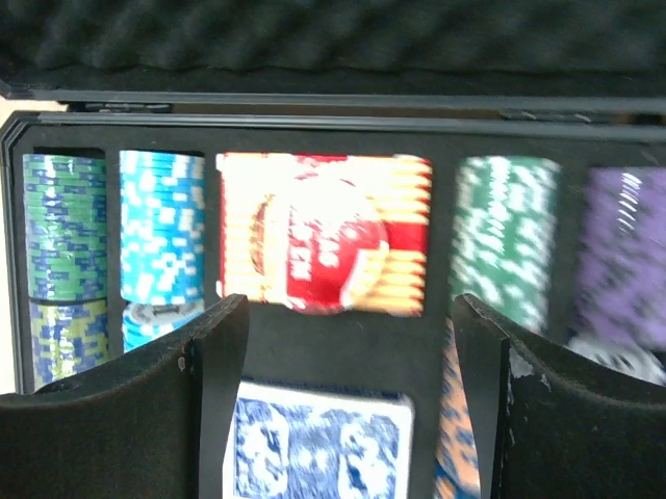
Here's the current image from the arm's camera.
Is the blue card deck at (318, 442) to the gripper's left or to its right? left
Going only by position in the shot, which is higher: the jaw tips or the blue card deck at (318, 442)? the jaw tips
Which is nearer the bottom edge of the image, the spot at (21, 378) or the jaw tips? the spot at (21, 378)
